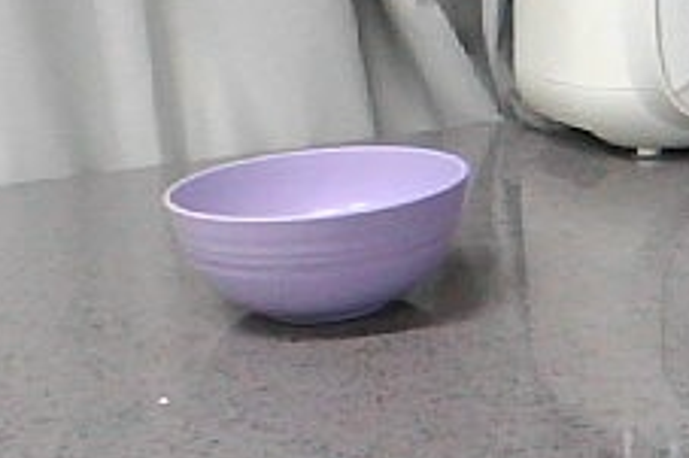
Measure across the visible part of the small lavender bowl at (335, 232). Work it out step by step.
Physical span ≈ 11.6 cm
Endpoints: (187, 254), (461, 215)
Span in the image = √((461 - 187)² + (254 - 215)²) = 277 px
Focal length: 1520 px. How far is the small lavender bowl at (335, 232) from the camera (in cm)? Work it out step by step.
Distance from the camera = focal length · physical span / span in the image = 1520 · 11.6 / 277 = 63.7 cm
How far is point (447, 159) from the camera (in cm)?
67.5
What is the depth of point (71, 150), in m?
1.056
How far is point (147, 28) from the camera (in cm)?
104.3
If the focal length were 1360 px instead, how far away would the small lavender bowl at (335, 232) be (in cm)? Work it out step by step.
Distance from the camera = focal length · physical span / span in the image = 1360 · 11.6 / 277 = 57.0 cm
